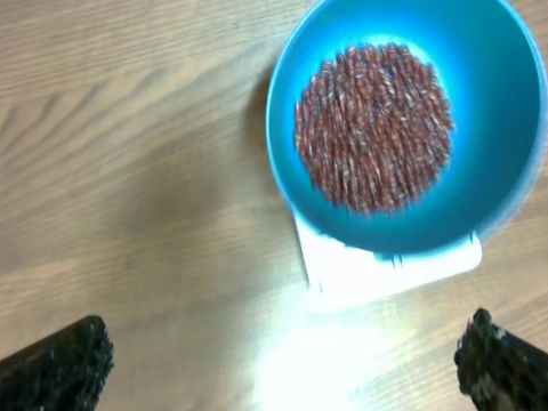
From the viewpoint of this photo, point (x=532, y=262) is 34 cm away.
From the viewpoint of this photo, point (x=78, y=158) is 30 cm away.
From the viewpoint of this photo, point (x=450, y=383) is 36 cm away.
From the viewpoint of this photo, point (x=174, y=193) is 31 cm away.
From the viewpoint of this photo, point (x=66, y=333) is 8 cm away.
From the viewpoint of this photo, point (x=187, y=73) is 29 cm away.
